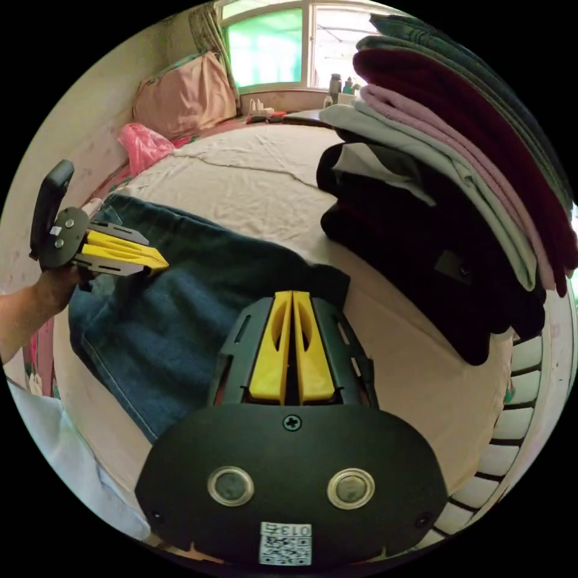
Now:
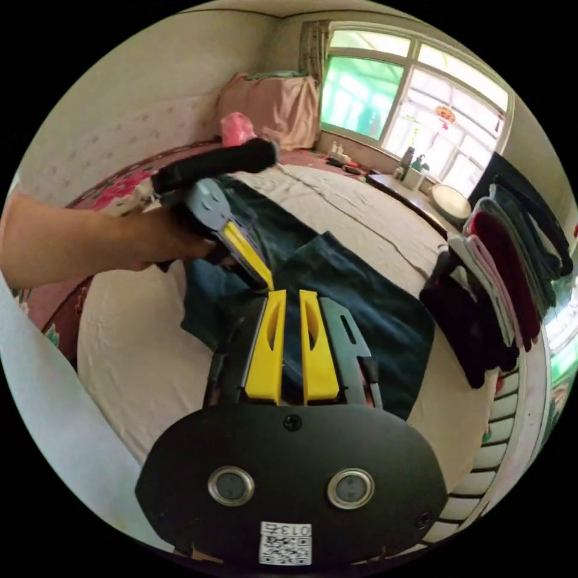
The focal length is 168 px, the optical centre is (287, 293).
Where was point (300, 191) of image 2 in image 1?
[179, 168]
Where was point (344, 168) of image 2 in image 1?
[266, 121]
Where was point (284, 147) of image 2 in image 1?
[204, 126]
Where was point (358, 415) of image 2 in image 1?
on the gripper
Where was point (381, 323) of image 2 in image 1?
[205, 295]
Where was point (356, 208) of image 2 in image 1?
[244, 153]
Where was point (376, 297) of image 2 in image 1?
[212, 257]
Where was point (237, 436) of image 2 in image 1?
on the gripper
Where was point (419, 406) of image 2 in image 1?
hidden
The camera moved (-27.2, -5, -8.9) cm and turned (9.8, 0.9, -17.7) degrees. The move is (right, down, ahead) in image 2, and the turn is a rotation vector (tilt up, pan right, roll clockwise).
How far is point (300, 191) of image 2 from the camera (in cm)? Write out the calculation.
Match in image 1: (179, 168)
Lens distortion: too large to triangulate
Depth by eye ≈ 55.2 cm
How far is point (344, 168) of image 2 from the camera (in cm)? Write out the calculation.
Match in image 1: (266, 121)
Lens distortion: too large to triangulate
Depth by eye ≈ 112.0 cm
